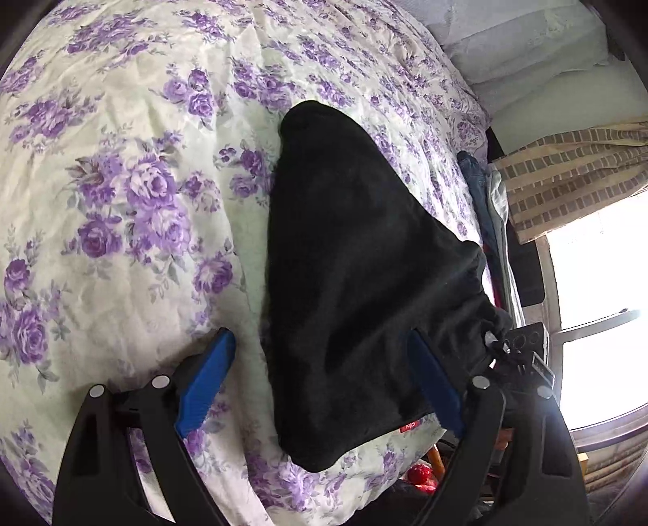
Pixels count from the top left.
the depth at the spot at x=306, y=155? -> 153 millimetres
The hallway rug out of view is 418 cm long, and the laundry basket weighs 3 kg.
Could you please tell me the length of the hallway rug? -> 418 cm
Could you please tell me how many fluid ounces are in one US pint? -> 16 fluid ounces
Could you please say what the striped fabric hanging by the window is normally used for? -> Covering the window and blocking light
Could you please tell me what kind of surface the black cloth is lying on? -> A bed with floral bedding
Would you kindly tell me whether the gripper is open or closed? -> The gripper is open.
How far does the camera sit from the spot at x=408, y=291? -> 161 millimetres
